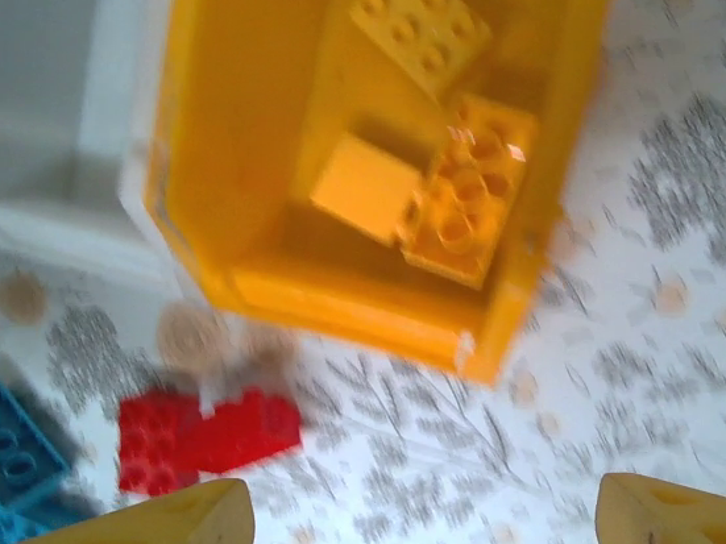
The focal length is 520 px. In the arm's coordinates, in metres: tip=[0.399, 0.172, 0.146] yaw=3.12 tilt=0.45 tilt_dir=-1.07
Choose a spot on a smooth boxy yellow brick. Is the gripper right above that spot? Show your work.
Smooth boxy yellow brick: at (366, 186)
Spot straight below the gripper: (483, 386)
Offset right in the picture: about -0.047 m
Offset up in the picture: about 0.076 m
Picture right, in the arm's axes = (cos(yaw), sin(yaw)) = (cos(3.12), sin(3.12)) = (-1.000, 0.022)
Picture up, in the arm's axes = (-sin(yaw), cos(yaw)) = (-0.022, -1.000)
Move = offset right * picture right + offset up * picture up = -0.047 * (-1.000, 0.022) + 0.076 * (-0.022, -1.000) = (0.045, -0.077) m
Goal = tip + move = (0.399, 0.172) + (0.045, -0.077) = (0.444, 0.095) m
Length of the move = sqrt(0.045^2 + (-0.077)^2) = 0.089 m
Lined up (within 0.02 m)? 0.089 >= 0.02, so no
